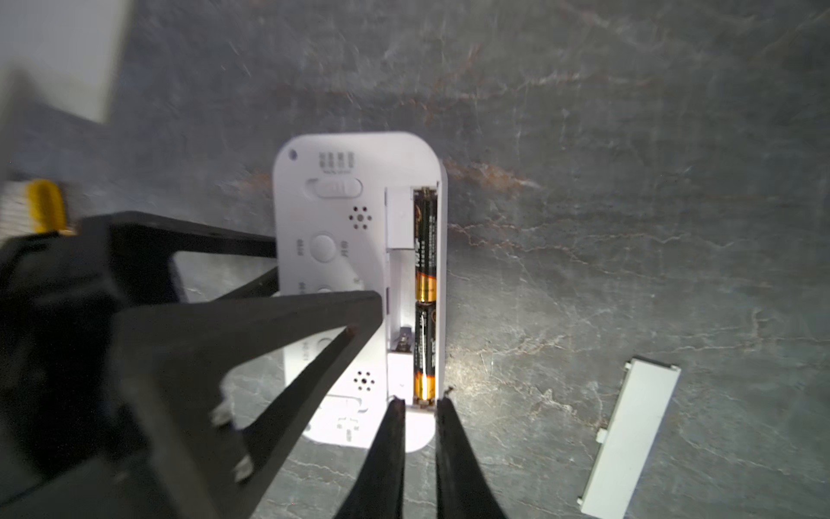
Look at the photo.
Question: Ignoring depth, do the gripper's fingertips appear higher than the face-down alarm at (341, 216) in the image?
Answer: No

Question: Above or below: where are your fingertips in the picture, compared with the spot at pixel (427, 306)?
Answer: Below

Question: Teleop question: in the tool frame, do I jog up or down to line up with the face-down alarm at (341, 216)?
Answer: Up

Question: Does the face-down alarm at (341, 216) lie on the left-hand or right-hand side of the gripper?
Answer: Left

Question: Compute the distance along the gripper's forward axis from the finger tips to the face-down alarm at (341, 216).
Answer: 5.4 cm

